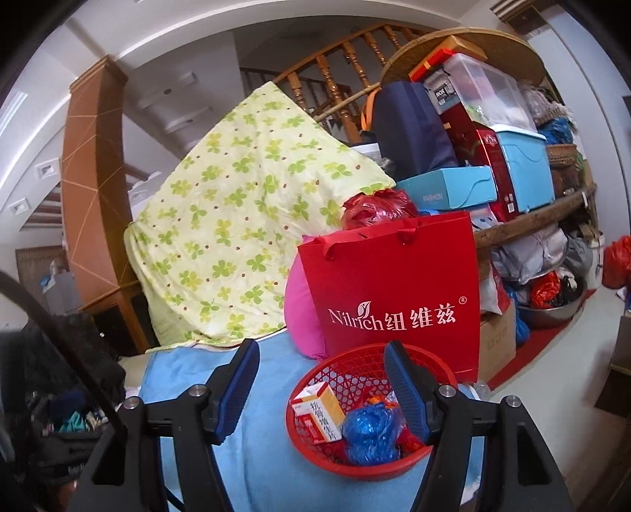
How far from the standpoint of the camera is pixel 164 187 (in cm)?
115.0

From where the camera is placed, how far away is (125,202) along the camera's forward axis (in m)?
1.16

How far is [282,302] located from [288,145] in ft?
2.45

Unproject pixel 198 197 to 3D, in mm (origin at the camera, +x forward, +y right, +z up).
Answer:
(1172, -672, 445)

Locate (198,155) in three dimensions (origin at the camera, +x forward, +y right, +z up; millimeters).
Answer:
(1157, -708, 713)

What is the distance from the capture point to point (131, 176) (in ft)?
9.54

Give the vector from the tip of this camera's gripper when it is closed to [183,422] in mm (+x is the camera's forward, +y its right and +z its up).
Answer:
(-69, -46, -11)

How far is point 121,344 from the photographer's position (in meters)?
1.00

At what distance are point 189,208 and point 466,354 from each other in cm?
137.6

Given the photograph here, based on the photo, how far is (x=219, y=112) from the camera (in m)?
2.76

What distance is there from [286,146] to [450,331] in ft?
3.35

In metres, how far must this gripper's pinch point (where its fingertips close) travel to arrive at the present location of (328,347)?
0.45

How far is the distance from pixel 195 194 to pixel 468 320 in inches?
53.54

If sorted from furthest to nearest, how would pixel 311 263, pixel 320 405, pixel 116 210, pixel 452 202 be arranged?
pixel 116 210 > pixel 452 202 > pixel 311 263 > pixel 320 405

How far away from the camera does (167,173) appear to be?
11.503 ft

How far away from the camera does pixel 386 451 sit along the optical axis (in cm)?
21.1

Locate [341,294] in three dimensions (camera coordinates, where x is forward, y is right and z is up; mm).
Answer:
(446, 39, -30)

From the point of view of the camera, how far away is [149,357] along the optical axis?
90.8cm

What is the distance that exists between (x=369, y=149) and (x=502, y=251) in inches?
36.05

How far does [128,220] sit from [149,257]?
1.267ft

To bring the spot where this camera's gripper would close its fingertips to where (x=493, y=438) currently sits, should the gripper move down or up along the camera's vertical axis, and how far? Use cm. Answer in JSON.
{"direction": "down", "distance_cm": 2.3}

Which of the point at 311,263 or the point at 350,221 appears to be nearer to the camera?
the point at 311,263

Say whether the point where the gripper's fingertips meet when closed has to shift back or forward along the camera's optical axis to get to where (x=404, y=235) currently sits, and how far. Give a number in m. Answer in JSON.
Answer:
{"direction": "forward", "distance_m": 0.206}

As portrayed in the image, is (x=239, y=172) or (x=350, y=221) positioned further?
(x=239, y=172)

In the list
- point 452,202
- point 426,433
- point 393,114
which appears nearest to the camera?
point 426,433

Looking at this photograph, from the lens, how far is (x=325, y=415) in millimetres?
287

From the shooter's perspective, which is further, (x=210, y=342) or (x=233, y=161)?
(x=233, y=161)
